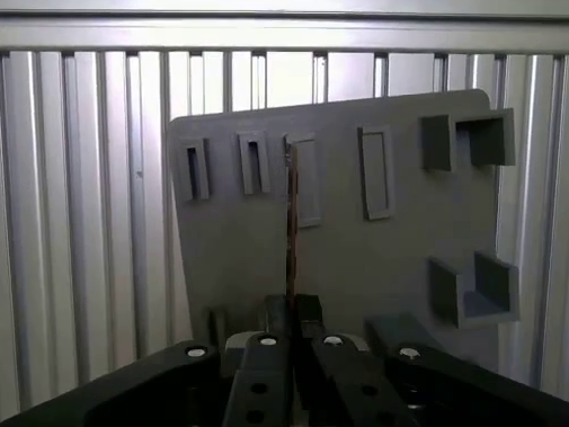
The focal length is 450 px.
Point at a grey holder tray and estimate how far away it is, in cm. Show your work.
Position in the image: (396, 202)
Edge pixels: (181, 239), (494, 229)
Apparent size = √((494 - 181)² + (239 - 229)²) = 313 px
Real size ≈ 20.7 cm
Depth = focal length × real size / apparent size = 450 × 20.7 / 313 = 29.8 cm
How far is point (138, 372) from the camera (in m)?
0.101
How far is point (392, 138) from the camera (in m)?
0.281
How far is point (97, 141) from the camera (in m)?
0.282
